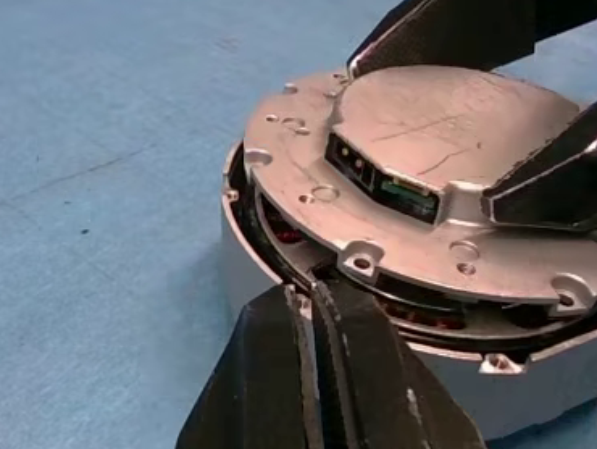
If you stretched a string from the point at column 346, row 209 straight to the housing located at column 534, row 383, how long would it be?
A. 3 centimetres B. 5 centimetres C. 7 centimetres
B. 5 centimetres

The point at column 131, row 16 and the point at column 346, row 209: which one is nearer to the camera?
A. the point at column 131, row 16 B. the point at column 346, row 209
B. the point at column 346, row 209

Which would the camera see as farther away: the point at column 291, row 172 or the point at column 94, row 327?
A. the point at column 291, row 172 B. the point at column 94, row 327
B. the point at column 94, row 327

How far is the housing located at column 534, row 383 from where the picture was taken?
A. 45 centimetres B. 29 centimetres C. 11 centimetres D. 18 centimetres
C. 11 centimetres

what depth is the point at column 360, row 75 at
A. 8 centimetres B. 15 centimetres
B. 15 centimetres

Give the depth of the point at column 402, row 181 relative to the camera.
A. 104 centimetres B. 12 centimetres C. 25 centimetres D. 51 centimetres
B. 12 centimetres

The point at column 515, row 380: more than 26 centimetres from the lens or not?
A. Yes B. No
B. No

